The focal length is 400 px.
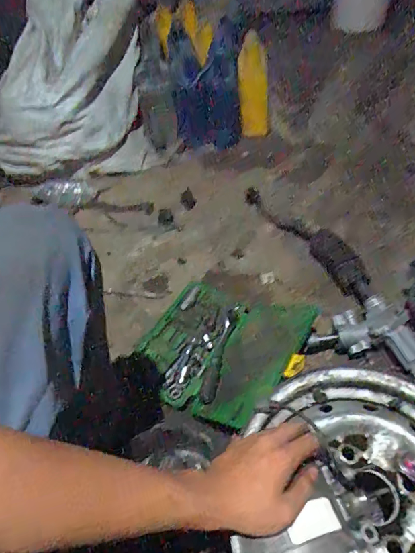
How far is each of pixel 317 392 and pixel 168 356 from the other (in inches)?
11.57

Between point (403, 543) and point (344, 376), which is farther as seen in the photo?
point (344, 376)

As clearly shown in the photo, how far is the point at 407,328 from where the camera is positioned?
0.74 metres

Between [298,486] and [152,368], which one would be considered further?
[152,368]

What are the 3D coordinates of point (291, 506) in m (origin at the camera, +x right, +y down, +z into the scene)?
(0.080, 0.221, 0.383)

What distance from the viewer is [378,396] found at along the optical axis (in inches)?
23.82

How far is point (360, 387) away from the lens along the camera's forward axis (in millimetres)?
613

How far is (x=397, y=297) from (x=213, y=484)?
1.764 ft

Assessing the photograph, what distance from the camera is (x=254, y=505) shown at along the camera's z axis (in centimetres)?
37.7

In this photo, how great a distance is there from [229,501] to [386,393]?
0.34 m

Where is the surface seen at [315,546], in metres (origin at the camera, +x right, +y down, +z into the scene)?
(0.101, 0.254, 0.376)

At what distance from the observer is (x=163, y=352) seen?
2.560ft

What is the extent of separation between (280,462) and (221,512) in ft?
0.24

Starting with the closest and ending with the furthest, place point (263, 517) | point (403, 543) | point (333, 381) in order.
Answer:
point (263, 517)
point (403, 543)
point (333, 381)

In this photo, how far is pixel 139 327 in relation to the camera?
856 mm

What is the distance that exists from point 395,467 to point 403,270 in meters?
0.36

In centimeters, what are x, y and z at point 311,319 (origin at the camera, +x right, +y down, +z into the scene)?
(20.5, 8.4, 79.1)

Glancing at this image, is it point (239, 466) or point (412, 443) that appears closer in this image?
point (239, 466)

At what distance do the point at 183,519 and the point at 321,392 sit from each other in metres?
0.32

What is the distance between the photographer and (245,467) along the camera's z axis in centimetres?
39.0

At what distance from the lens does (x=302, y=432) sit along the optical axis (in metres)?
0.43

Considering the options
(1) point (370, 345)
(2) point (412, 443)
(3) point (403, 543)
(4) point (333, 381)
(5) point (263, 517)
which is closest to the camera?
(5) point (263, 517)

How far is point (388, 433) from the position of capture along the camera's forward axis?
55.5cm
